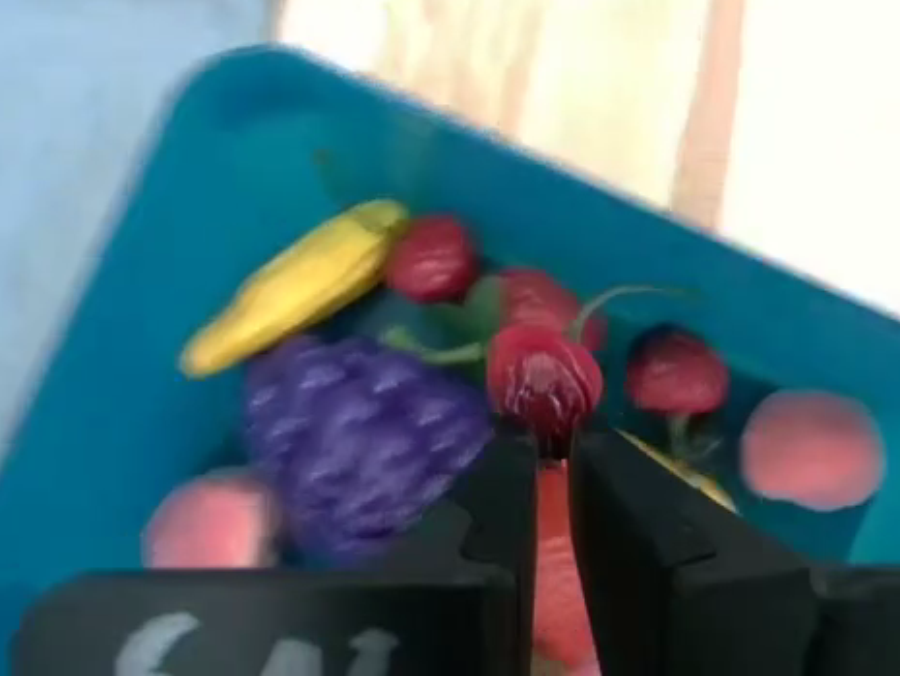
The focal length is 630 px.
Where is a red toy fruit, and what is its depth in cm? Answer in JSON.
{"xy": [540, 382], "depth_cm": 11.2}
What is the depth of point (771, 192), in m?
0.172
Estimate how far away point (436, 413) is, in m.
0.130
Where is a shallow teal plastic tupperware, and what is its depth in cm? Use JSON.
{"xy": [119, 328], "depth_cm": 11.5}
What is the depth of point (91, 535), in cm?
12.3
